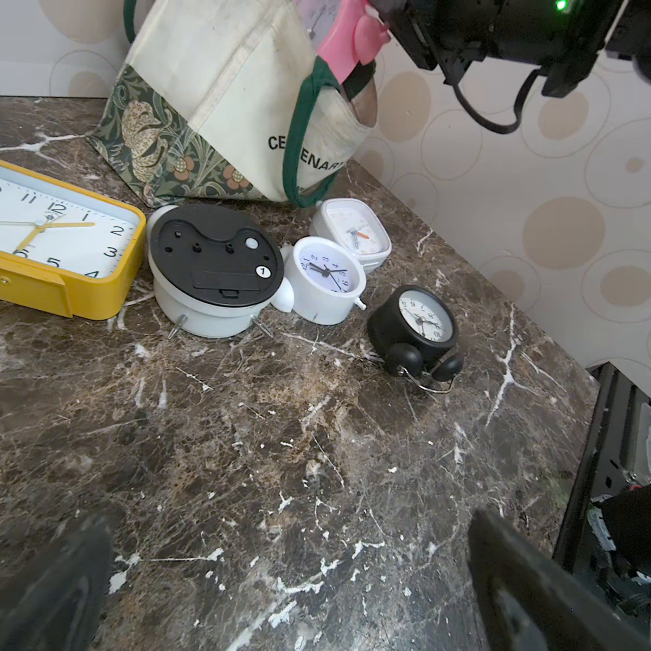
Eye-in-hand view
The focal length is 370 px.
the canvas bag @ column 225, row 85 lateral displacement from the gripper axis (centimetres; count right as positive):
-6.3
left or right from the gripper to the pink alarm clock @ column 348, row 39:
right
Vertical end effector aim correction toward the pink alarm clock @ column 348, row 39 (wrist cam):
up
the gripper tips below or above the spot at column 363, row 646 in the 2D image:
above
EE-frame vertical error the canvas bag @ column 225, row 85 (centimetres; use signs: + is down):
-12.3
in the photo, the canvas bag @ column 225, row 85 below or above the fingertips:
above
